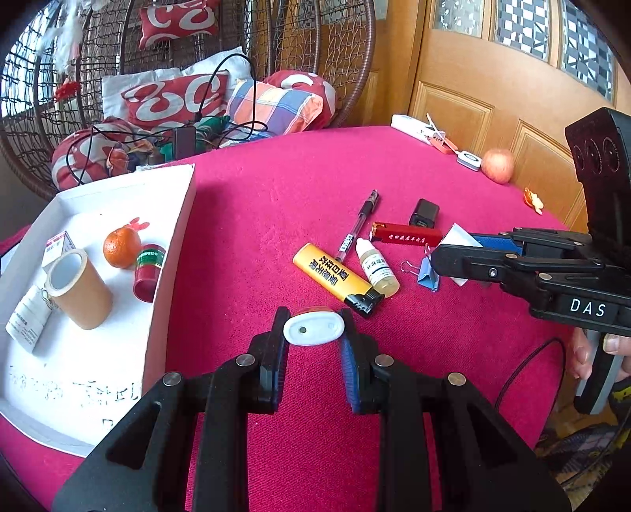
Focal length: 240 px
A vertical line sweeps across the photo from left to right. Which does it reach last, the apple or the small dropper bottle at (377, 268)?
the apple
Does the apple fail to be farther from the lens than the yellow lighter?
no
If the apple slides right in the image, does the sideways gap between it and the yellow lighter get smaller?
no
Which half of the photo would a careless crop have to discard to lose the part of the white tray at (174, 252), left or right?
left
